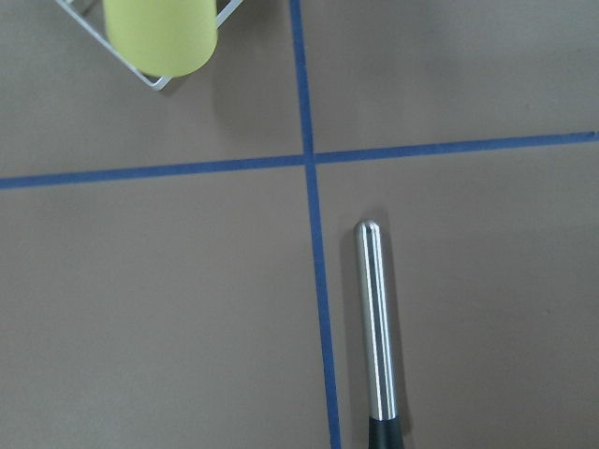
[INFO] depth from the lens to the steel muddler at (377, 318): 0.381 metres
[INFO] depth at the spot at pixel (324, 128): 0.392 metres
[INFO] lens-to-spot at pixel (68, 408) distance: 0.385 metres
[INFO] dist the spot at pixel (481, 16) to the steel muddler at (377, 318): 0.290 metres
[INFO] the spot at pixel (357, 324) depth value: 0.394 metres
